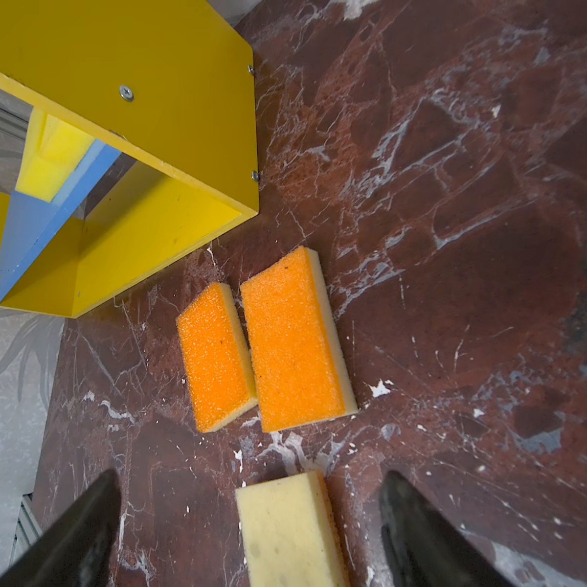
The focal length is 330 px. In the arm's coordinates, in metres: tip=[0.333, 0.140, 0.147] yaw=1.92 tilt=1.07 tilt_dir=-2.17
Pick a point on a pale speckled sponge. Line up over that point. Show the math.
Pale speckled sponge: at (285, 512)
Where the gripper would land: (421, 448)
Gap right in the picture ≈ -0.083 m
Gap up in the picture ≈ -0.039 m
Picture right, in the arm's axes = (cos(yaw), sin(yaw)) = (cos(1.92), sin(1.92)) = (-0.342, 0.940)
Picture up, in the arm's axes = (-sin(yaw), cos(yaw)) = (-0.940, -0.342)
Move = gap right · picture right + gap up · picture up = -0.083 · (-0.342, 0.940) + (-0.039) · (-0.940, -0.342) = (0.065, -0.065) m
Goal = tip + move = (0.333, 0.140) + (0.065, -0.065) = (0.398, 0.075) m
Distance to move = √(0.065² + (-0.065)²) = 0.092 m
Already lined up (within 0.02 m)? 0.092 ≥ 0.02, so no
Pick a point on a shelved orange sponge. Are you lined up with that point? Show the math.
Shelved orange sponge: at (302, 377)
Where the gripper would land: (421, 448)
Gap right in the picture ≈ -0.063 m
Gap up in the picture ≈ 0.040 m
Picture right, in the arm's axes = (cos(yaw), sin(yaw)) = (cos(1.92), sin(1.92)) = (-0.342, 0.940)
Picture up, in the arm's axes = (-sin(yaw), cos(yaw)) = (-0.940, -0.342)
Move = gap right · picture right + gap up · picture up = -0.063 · (-0.342, 0.940) + 0.040 · (-0.940, -0.342) = (-0.016, -0.073) m
Goal = tip + move = (0.333, 0.140) + (-0.016, -0.073) = (0.317, 0.067) m
Distance to move = √((-0.016)² + (-0.073)²) = 0.075 m
Lined up (within 0.02 m)? 0.075 ≥ 0.02, so no
